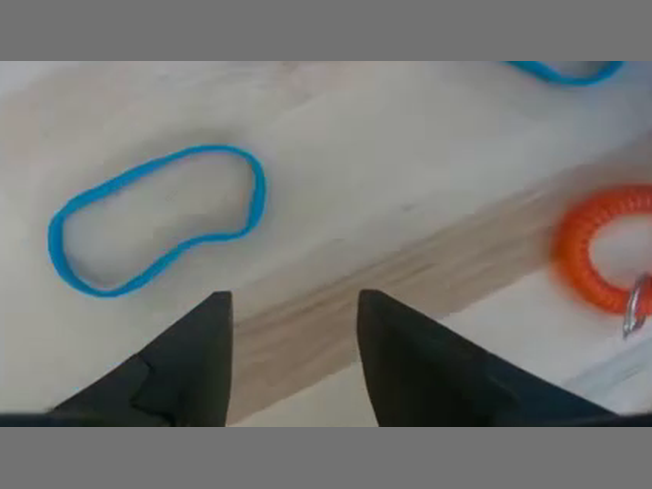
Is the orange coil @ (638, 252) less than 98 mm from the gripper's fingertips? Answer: nope
